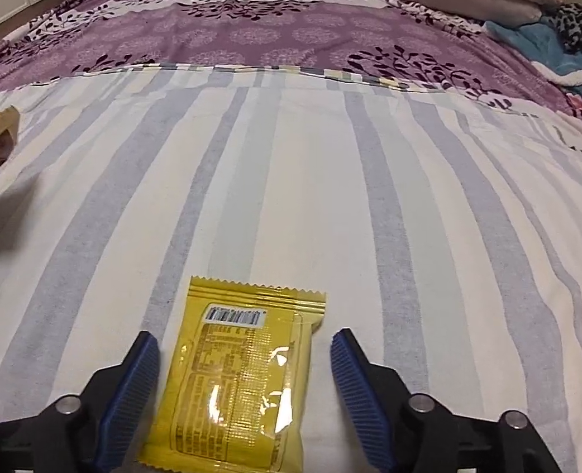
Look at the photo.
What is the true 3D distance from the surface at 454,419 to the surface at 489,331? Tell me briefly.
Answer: Around 7.9 centimeters, point to point.
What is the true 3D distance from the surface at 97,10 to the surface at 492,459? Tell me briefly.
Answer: Around 122.8 centimeters, point to point.
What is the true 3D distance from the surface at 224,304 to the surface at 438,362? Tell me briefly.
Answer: Around 8.8 centimeters, point to point.
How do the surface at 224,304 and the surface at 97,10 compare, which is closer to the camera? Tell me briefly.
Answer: The surface at 224,304, by the look of it.
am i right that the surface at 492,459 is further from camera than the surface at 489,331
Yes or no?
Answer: no
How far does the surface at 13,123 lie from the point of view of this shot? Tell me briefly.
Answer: It's about 14.5 centimeters away.
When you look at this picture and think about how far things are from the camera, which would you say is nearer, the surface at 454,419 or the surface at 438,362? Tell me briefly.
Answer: The surface at 454,419 is in front.
